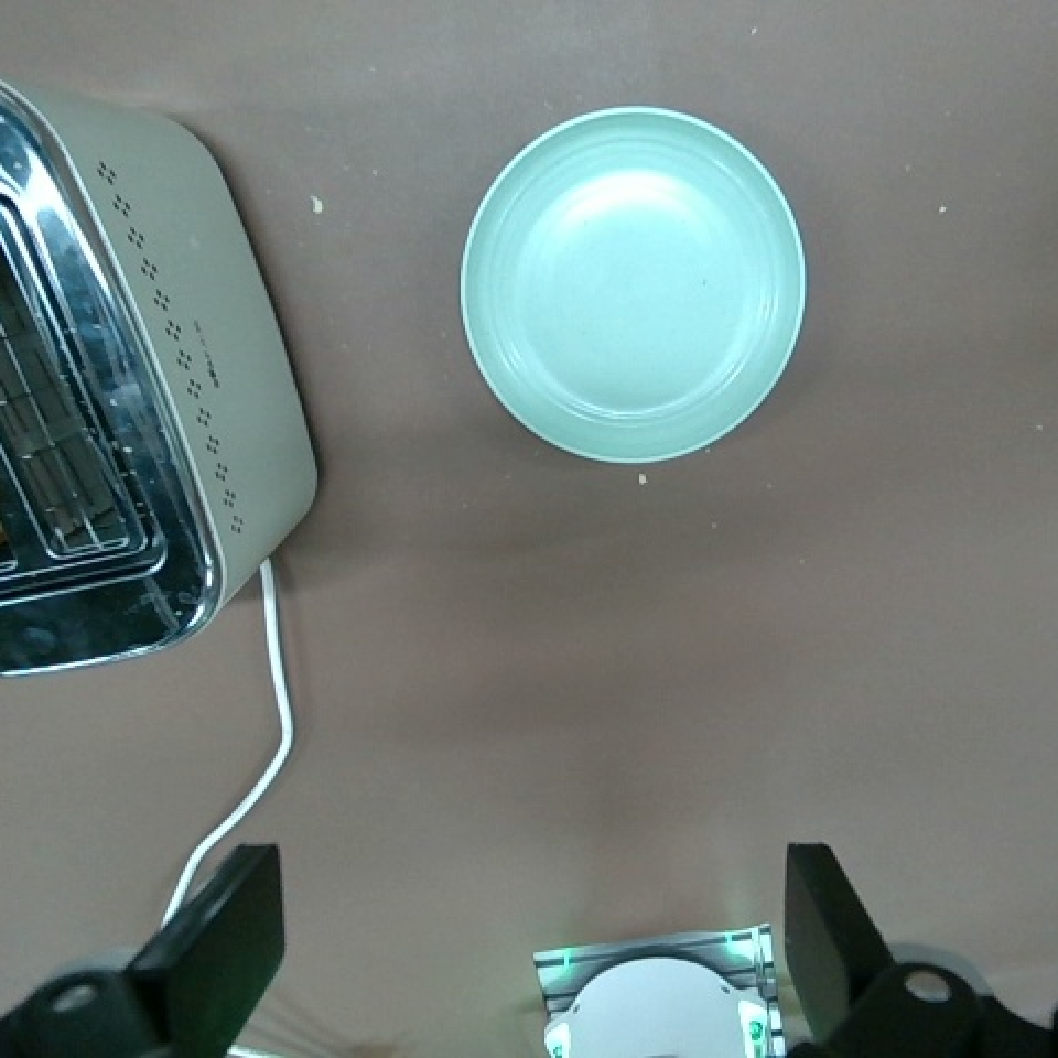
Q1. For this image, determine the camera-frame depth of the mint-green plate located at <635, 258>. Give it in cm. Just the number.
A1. 50.2

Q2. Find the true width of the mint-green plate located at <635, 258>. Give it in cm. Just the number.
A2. 19.8

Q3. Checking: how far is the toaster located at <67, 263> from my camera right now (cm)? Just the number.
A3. 32.9

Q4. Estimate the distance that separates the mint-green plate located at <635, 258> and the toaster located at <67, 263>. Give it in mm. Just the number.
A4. 293

